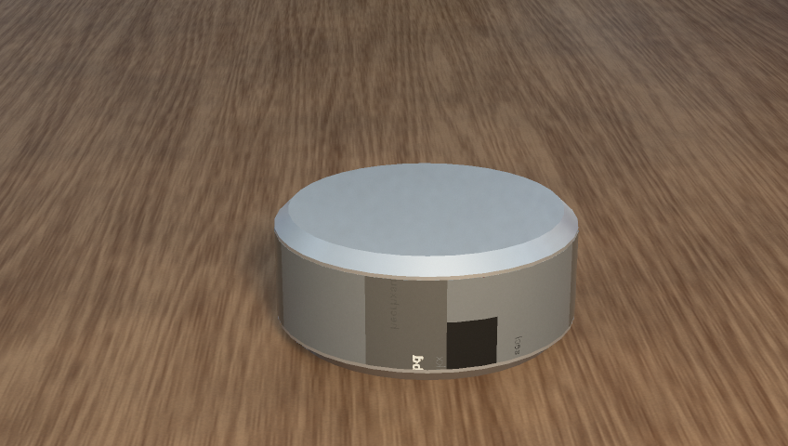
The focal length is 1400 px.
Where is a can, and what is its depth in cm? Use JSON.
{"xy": [426, 269], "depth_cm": 35.3}
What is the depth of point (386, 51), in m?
0.715
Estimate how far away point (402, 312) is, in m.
0.356
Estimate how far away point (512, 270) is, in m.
0.358
